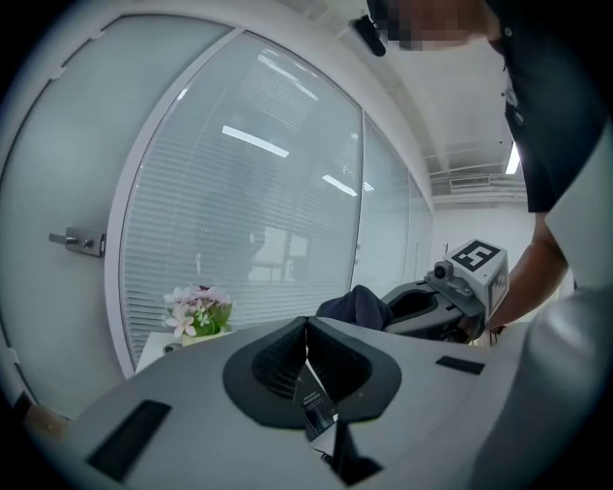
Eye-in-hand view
Camera-to-pixel (391, 161) range? Roughly is fine. Tell me briefly. Looks like 1222mm.
Say whether pixel (441, 234) sits closer to the lens than pixel (373, 174) does. Answer yes or no. no
Depth reading at pixel (364, 117)? Roughly is fine. Tell me briefly. I'd say 929mm.
